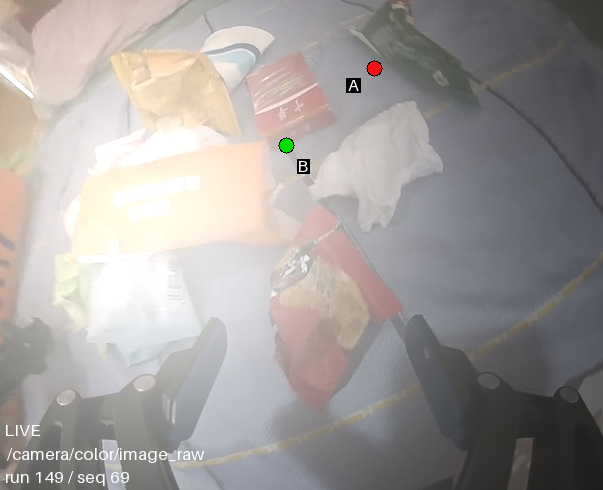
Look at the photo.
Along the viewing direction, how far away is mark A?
approx. 0.224 m

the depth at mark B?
approx. 0.225 m

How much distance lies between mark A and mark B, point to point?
approx. 0.105 m

